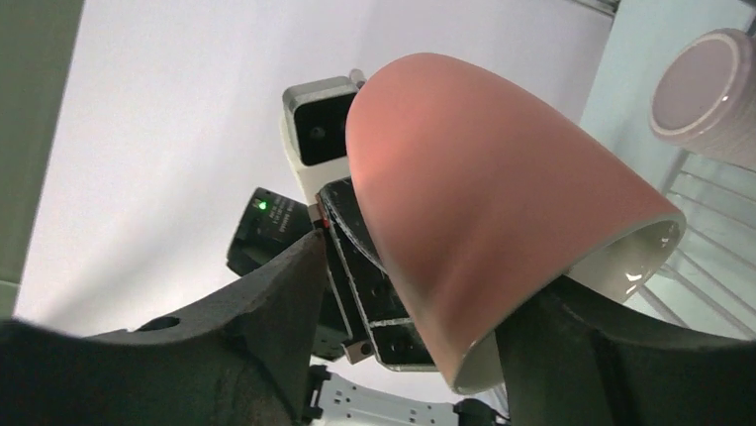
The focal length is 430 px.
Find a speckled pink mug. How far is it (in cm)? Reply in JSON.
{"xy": [737, 101], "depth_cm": 32.1}
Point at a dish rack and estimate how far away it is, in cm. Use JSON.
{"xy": [737, 287], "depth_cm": 40.7}
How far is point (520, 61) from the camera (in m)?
0.86
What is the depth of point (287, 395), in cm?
9.5
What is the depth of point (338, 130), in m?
0.24
